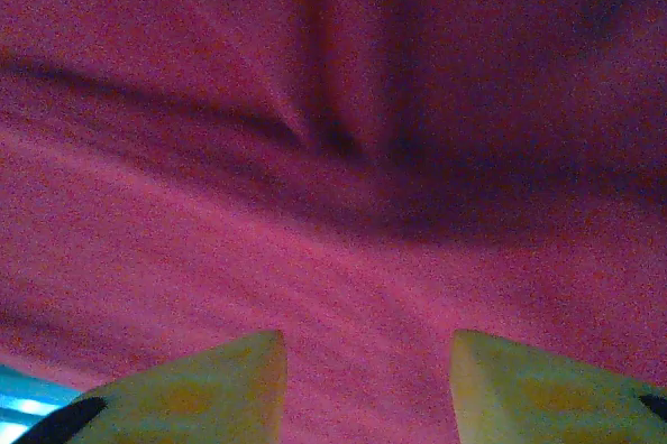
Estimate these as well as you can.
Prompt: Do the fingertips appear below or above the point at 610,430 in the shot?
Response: above

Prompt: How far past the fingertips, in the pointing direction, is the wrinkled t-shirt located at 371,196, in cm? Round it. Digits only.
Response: 5

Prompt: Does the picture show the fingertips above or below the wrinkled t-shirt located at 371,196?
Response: below

